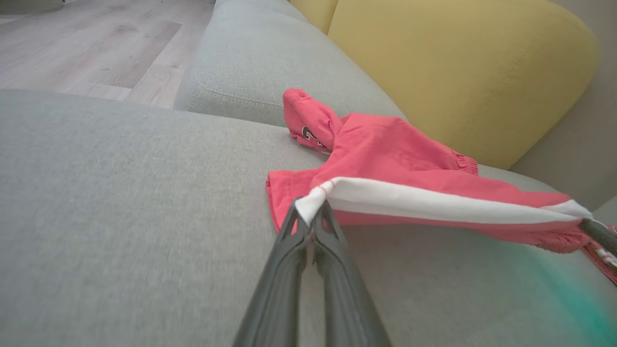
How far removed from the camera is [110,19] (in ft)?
4.75

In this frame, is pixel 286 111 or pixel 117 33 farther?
pixel 117 33

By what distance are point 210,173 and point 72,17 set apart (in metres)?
2.00

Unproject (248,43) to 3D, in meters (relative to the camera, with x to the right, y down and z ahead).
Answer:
(-0.153, -0.359, 0.596)

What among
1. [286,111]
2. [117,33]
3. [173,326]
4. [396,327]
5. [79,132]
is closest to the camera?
[173,326]

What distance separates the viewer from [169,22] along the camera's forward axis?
5.696ft

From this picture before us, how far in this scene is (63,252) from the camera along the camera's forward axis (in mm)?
129

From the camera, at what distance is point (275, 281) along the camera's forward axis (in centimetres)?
6.5

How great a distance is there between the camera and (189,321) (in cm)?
12.3

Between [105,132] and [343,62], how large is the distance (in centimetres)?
70.7

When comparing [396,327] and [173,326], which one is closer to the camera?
[173,326]

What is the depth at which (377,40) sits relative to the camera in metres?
0.87

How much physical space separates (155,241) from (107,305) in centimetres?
4.2

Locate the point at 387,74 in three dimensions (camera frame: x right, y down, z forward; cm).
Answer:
(26.6, -37.0, 79.1)

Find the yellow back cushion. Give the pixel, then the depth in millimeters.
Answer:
(458, 62), 557 millimeters

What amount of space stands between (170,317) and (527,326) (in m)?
0.26

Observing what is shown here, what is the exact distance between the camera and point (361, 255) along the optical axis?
0.18 meters

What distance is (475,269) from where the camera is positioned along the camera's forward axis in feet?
0.69
